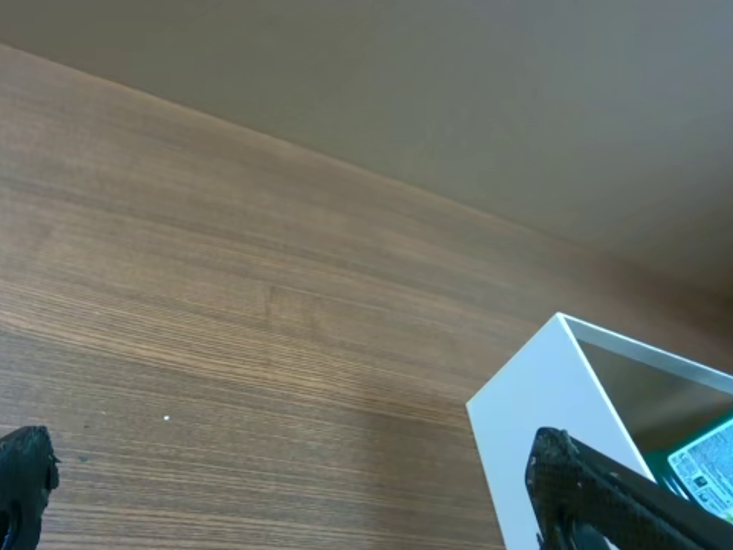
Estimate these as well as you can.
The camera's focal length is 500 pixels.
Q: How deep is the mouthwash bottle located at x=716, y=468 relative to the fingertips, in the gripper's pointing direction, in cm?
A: approximately 16.3 cm
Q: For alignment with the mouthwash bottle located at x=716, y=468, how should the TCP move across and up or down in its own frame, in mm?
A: right 277 mm, then down 182 mm
